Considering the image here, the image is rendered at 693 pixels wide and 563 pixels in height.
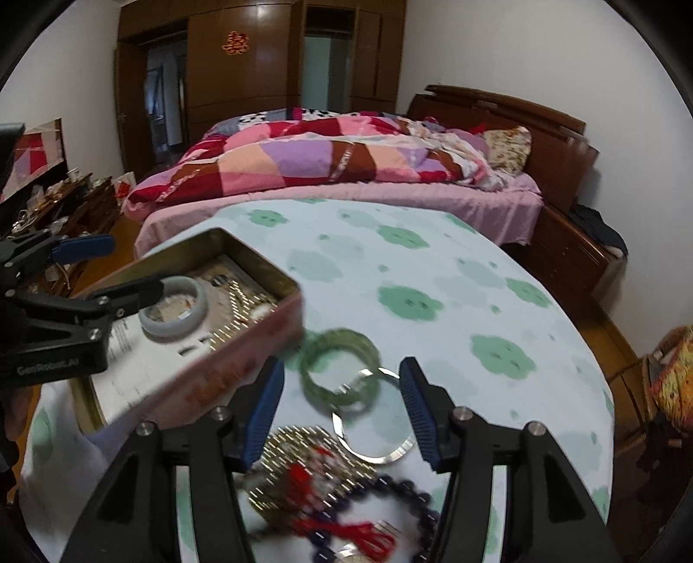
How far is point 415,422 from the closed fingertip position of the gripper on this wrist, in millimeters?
50

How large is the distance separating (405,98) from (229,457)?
3698mm

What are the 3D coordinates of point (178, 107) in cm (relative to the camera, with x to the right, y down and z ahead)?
(-271.4, -321.0, 304.1)

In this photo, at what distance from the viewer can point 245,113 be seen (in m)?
2.450

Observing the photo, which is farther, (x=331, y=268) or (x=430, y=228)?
(x=430, y=228)

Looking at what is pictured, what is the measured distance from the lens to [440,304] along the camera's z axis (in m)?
0.255

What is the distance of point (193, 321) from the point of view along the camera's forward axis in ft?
0.689

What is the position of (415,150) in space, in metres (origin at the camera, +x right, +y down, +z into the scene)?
(0.349, -0.653, 1.035)

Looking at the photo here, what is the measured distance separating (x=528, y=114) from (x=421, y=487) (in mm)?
2072

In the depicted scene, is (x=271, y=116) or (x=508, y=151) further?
(x=271, y=116)

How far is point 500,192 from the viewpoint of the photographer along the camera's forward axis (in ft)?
3.575

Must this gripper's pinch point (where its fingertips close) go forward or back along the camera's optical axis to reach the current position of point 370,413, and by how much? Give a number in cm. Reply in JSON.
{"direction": "forward", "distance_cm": 4.5}

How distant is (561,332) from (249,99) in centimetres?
339.8

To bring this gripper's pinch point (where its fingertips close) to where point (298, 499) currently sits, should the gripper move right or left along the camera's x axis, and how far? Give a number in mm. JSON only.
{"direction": "left", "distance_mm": 23}

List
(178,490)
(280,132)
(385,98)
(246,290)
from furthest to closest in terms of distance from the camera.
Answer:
1. (385,98)
2. (280,132)
3. (246,290)
4. (178,490)

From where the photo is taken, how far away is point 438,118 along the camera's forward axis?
6.159ft

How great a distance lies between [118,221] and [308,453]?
8.265ft

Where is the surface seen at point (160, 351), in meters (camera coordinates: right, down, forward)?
(-0.153, 0.048, 0.187)

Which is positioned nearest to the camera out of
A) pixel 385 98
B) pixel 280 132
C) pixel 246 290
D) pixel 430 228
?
pixel 246 290

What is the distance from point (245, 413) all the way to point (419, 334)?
0.600ft

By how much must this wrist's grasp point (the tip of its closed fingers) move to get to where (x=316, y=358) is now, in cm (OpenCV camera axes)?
(-1.8, 1.3, 7.6)

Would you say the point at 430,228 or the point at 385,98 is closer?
the point at 430,228

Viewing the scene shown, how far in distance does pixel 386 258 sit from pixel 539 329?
19.9 cm

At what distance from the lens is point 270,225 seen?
0.346 m

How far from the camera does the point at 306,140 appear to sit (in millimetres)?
877

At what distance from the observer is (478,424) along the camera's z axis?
6.7cm

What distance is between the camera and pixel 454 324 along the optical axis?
9.28 inches
